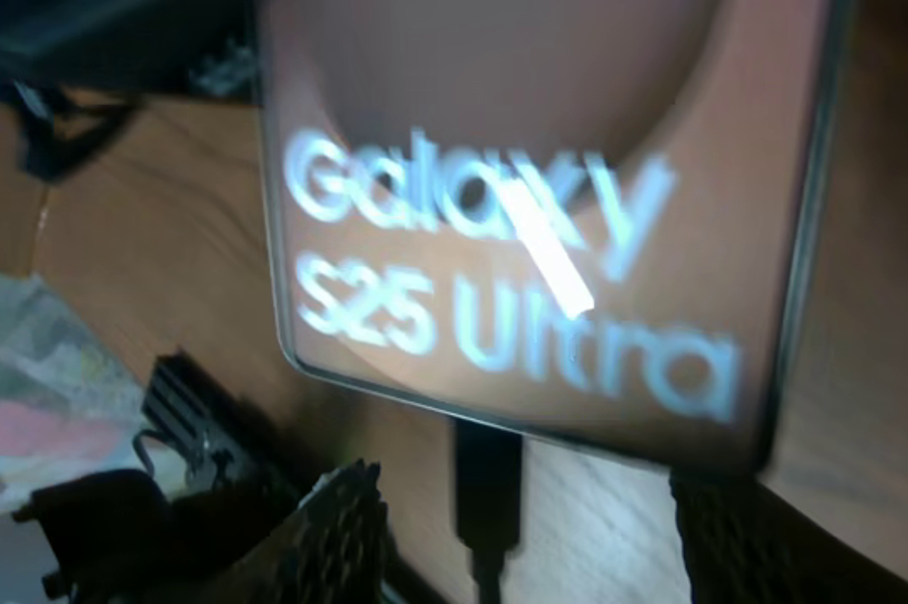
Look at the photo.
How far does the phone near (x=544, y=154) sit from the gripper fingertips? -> 6.0 centimeters.
